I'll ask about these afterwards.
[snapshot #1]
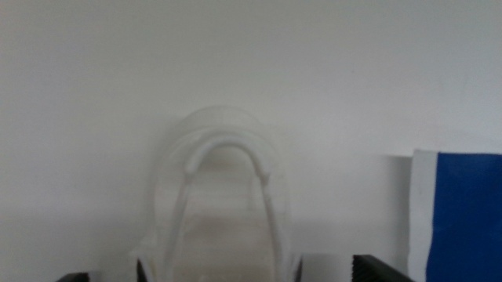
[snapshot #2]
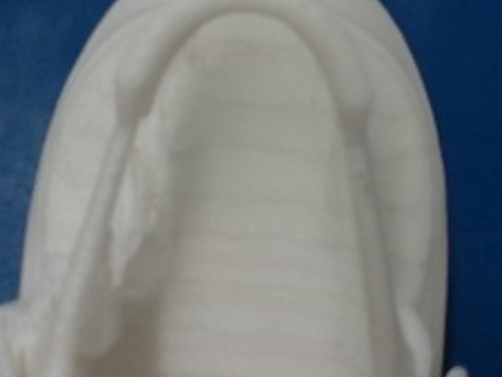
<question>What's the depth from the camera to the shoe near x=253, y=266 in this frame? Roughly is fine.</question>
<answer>4 inches</answer>
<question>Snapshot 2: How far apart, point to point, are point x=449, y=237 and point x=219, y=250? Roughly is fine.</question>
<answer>1 inch</answer>
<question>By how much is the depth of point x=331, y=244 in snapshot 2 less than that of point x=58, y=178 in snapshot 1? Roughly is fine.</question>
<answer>1 inch</answer>
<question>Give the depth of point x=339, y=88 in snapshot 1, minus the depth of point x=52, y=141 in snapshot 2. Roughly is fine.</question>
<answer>1 inch</answer>
